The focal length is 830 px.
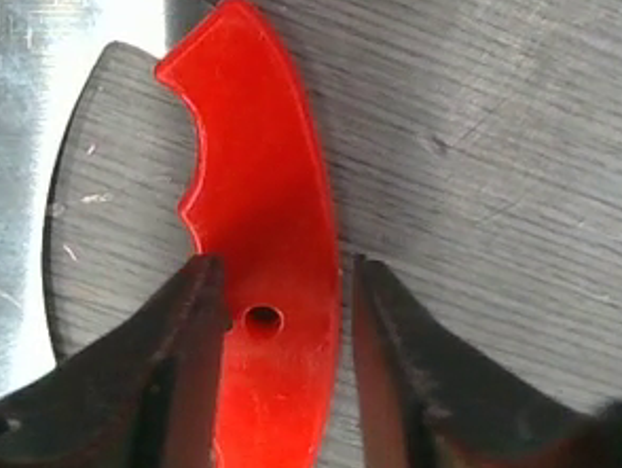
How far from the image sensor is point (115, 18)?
0.447ft

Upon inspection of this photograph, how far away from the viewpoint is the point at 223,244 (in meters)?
0.149

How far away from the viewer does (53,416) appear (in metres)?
0.078

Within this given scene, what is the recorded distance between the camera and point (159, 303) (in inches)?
4.62

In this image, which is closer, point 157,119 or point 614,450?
point 614,450

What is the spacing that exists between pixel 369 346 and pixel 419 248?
39 millimetres

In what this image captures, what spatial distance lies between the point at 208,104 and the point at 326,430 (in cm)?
7.5

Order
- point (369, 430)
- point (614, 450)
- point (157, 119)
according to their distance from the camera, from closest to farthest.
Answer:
1. point (614, 450)
2. point (369, 430)
3. point (157, 119)

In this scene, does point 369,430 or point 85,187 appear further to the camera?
point 85,187

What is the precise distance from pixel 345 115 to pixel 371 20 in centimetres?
1.7

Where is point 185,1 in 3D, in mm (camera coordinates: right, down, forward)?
(-21, -39, 135)

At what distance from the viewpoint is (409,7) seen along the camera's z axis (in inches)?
5.34

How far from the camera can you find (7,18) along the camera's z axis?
0.137 meters

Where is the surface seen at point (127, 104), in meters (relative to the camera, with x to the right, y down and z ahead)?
(-0.032, -0.023, 0.145)

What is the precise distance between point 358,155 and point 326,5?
27 mm

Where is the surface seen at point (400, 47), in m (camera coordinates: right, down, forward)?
(0.015, -0.032, 0.139)

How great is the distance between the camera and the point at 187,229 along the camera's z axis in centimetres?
15.5

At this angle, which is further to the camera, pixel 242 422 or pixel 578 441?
pixel 242 422

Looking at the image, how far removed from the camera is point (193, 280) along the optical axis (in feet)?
0.426

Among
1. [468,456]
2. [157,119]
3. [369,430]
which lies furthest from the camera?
[157,119]

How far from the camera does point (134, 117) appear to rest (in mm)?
146

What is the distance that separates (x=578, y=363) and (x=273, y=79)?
0.083 meters

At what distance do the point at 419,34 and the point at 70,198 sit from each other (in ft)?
0.229
